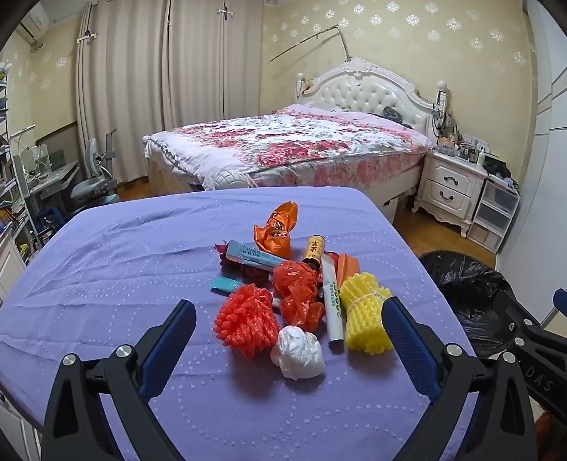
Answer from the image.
From point x=212, y=247, how far is point x=329, y=292? Answer in m.
approx. 0.2 m

From point x=100, y=164, how far is point x=417, y=305? Answer in m.
approx. 2.4 m

From point x=328, y=97, how far is point x=207, y=104? Answer in m.
approx. 1.5 m

Tell me the depth offset from point x=212, y=247 to point x=455, y=202. Answer in m.
approx. 1.1 m

depth from camera for point x=329, y=292
Answer in m.
approx. 0.2 m

As seen in the photo, which lies farther from the camera: point x=100, y=164 or point x=207, y=104?
point x=207, y=104

